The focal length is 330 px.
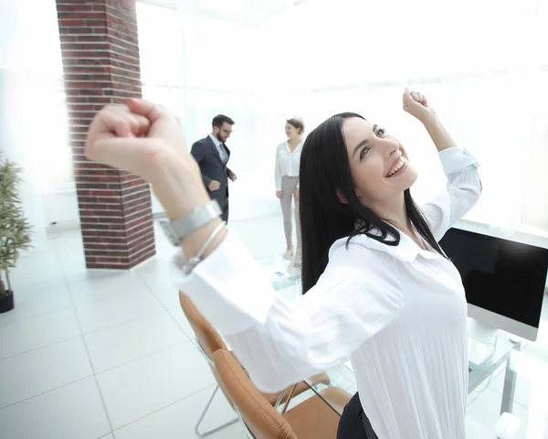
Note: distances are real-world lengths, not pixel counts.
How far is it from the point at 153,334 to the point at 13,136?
308cm

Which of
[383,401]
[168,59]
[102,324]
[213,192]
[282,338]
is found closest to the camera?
[282,338]

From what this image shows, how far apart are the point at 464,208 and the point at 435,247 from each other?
0.34 meters

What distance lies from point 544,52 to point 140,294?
13.9 ft

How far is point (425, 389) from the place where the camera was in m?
0.73

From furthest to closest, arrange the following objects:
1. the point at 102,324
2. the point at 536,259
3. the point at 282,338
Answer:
the point at 102,324 > the point at 536,259 > the point at 282,338

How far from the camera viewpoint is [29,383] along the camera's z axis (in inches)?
84.8

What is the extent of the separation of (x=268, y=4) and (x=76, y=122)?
4.20 metres

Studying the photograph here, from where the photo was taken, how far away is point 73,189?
5.75 metres

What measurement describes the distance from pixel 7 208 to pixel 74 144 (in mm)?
978

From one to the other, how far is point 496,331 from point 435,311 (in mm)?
1196

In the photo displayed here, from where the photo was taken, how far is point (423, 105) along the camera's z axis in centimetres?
122

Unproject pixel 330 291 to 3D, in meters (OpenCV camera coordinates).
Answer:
(0.09, 0.12, 0.55)

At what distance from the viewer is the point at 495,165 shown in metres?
3.18

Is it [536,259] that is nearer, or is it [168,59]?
[536,259]

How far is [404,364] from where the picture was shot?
27.5 inches

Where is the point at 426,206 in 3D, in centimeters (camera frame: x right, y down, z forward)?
(56, -5, 121)

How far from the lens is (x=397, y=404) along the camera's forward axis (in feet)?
2.39

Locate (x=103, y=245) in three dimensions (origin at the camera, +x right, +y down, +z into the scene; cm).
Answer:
(-197, 30, 381)

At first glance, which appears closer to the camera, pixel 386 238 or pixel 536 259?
pixel 386 238

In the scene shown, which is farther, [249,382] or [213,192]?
[213,192]

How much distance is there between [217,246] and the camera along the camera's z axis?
44 centimetres

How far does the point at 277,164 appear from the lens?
4297 mm
